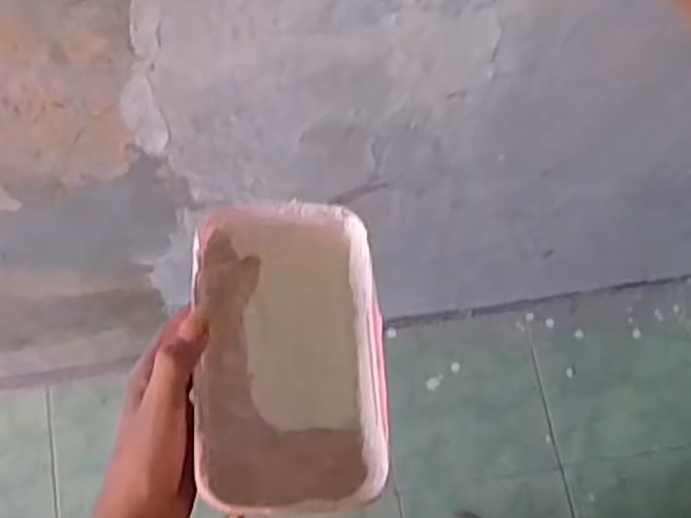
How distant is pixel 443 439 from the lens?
58.94 inches

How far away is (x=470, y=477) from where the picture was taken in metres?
1.49

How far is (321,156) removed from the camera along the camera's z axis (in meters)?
0.84

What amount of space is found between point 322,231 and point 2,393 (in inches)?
42.93

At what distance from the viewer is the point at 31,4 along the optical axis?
0.53 meters

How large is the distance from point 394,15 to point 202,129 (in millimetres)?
207

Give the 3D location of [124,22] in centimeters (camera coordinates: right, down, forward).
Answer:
(-15.1, -16.2, 56.4)

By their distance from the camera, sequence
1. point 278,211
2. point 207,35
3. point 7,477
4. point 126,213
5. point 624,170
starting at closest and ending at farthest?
point 278,211 < point 207,35 < point 126,213 < point 624,170 < point 7,477

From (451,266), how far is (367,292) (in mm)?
794

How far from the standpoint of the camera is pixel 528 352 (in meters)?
1.55

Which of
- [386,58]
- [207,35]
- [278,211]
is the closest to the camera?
[278,211]

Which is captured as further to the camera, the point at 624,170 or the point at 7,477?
the point at 7,477

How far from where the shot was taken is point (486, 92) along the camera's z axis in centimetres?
76.4

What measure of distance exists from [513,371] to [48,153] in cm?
104.5

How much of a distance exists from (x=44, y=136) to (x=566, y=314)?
3.689ft

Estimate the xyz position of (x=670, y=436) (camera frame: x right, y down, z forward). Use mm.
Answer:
(586, 321, 1532)

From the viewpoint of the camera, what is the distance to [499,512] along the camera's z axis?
57.38 inches

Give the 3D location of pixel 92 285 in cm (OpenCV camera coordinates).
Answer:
(-33.0, 3.4, 106.2)

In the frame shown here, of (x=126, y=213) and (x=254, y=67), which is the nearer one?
(x=254, y=67)

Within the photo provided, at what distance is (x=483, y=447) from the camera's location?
1.50 m

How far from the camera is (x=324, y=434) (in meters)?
0.52

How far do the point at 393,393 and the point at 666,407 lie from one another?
19.72 inches
